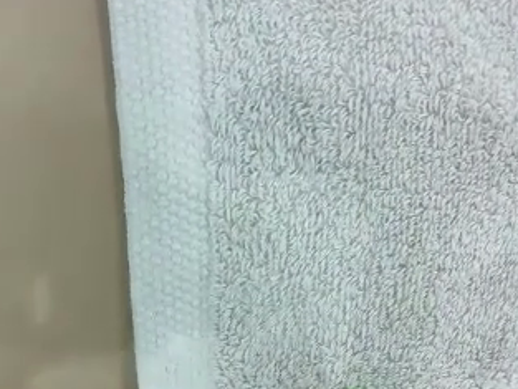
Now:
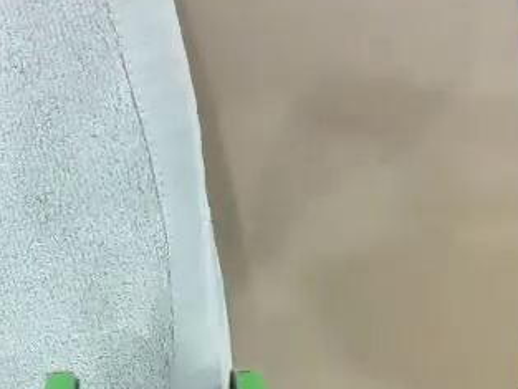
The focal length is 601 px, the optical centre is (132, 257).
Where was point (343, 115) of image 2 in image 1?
out of view
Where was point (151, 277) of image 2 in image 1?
out of view
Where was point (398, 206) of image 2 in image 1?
out of view
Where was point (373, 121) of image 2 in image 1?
out of view
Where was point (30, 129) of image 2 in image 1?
out of view
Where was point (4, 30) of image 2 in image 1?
out of view
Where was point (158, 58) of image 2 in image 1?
out of view
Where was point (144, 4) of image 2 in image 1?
out of view
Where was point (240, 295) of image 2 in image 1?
out of view
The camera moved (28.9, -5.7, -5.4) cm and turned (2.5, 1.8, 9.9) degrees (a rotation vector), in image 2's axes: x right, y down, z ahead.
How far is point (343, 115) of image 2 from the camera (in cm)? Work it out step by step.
Same point in image 1: out of view, so can't triangulate
Depth ≈ 17.7 cm
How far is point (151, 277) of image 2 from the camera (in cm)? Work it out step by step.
Same point in image 1: out of view, so can't triangulate
Depth ≈ 18.6 cm
